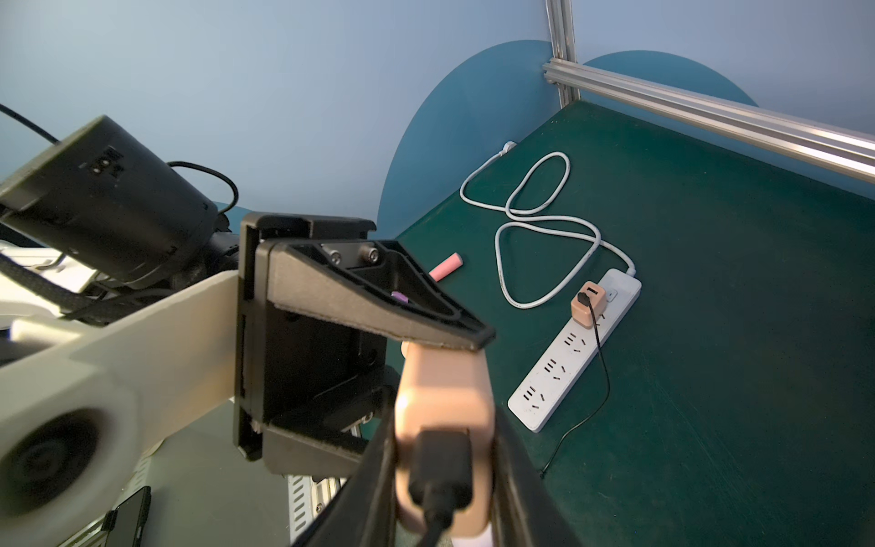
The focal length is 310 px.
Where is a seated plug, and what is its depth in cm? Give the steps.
Location: (440, 466)
Opposite edges: (408, 488), (472, 488)
Size in the image = 472 - 408 = 64 px
Real size ≈ 1.4 cm
Distance from the camera = focal length · real size / size in the image = 310 · 1.4 / 64 = 6.8 cm
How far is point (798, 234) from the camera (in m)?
0.388
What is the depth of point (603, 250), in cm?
48.9
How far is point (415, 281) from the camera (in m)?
0.134
